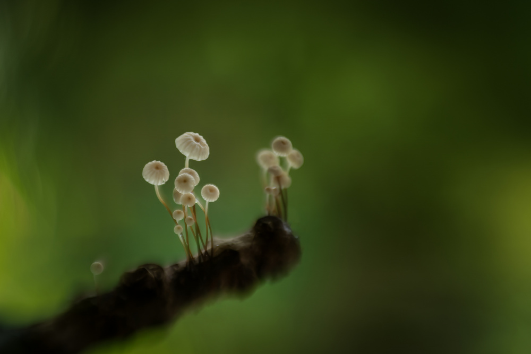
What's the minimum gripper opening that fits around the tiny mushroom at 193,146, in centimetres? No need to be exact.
1 centimetre
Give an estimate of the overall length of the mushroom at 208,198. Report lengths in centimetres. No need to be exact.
2 centimetres
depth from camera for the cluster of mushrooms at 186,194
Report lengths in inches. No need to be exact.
5 inches
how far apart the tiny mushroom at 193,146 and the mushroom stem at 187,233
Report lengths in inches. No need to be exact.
1 inch
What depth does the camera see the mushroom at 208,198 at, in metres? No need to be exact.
0.13 metres
